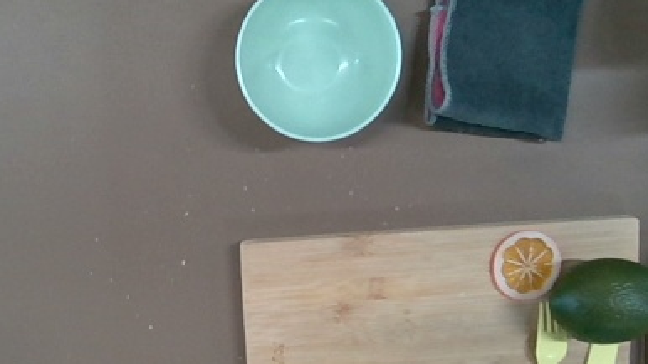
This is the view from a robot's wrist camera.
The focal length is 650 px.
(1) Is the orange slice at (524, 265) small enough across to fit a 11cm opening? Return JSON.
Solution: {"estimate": true}
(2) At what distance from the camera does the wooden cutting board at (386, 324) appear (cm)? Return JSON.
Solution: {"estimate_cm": 54.0}
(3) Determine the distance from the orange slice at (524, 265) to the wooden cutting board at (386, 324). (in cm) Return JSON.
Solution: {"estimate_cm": 12.2}
